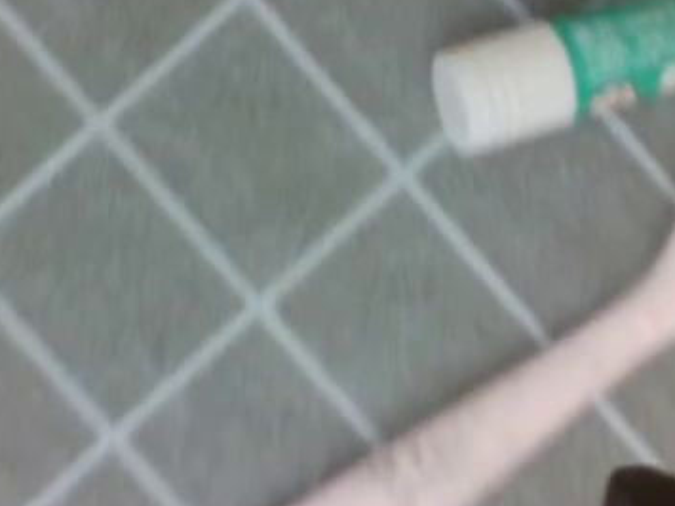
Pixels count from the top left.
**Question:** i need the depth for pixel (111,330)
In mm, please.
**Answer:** 234 mm

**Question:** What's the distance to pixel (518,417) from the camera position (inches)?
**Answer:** 9.4 in

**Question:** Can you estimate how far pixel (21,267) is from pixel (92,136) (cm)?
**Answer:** 3.1 cm

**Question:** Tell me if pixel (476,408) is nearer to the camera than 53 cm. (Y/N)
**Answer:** Y

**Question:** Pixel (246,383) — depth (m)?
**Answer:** 0.238 m

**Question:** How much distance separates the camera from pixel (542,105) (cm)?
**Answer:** 22.9 cm

